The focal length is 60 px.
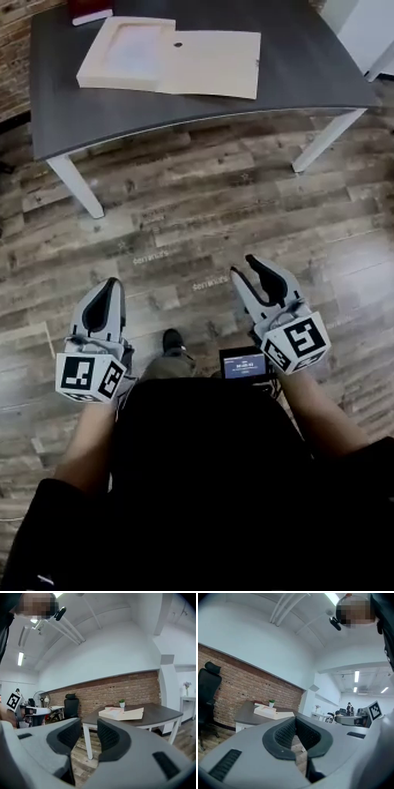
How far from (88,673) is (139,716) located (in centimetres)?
131.7

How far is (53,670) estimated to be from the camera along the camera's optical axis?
1976 millimetres

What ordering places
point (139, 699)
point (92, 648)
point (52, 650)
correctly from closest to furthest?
point (139, 699), point (92, 648), point (52, 650)

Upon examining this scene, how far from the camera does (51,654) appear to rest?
1.917 meters

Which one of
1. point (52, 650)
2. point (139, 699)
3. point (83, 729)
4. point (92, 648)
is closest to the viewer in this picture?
point (139, 699)

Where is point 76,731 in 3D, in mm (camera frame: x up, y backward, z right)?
(-70, -83, -35)

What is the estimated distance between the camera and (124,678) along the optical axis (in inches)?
48.50

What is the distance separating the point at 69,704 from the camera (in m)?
1.471

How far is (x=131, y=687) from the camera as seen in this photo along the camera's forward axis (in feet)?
3.870

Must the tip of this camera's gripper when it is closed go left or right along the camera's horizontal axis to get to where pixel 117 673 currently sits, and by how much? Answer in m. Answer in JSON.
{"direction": "right", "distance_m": 0.428}

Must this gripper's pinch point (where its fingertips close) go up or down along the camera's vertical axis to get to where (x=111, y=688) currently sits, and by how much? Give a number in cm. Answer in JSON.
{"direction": "up", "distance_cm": 11.8}

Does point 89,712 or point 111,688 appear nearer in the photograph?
point 111,688

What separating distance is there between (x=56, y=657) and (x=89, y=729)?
310.3 cm

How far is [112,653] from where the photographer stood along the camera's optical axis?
1.198 meters

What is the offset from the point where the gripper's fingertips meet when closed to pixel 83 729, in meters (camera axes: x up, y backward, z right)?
(-1.134, -1.430, -0.416)

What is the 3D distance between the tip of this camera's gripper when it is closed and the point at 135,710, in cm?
81.3

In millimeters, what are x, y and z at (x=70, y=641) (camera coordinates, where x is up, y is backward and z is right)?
(1866, -1592, -978)

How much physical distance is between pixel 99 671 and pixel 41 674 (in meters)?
3.632

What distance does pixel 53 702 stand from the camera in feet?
6.894

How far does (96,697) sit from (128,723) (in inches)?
40.15

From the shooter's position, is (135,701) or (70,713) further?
(70,713)

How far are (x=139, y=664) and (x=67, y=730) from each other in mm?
1430

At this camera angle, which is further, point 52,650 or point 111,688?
point 52,650

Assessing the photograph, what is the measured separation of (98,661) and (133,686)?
0.988 m

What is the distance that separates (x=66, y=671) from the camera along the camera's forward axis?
5.428ft

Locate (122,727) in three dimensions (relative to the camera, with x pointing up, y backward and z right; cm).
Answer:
(-4.7, -6.7, 3.4)

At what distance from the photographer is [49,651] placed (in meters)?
1.663
